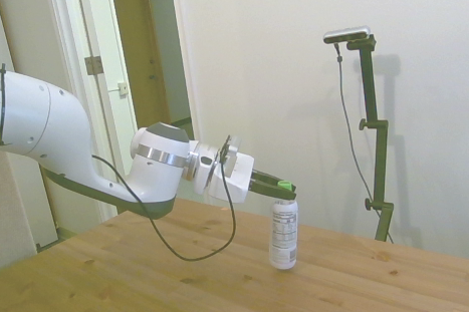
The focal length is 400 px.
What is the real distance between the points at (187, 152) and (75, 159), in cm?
22.2
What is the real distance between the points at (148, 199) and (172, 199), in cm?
5.1
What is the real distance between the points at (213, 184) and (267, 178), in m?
0.14
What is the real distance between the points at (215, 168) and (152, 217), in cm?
15.2
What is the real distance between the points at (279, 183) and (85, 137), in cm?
42.2
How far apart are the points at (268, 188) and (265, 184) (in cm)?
1.1
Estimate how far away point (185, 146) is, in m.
0.74
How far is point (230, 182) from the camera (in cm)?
74.4
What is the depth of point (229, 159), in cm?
87.3
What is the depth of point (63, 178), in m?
0.60
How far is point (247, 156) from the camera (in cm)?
91.4
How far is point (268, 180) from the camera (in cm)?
84.5
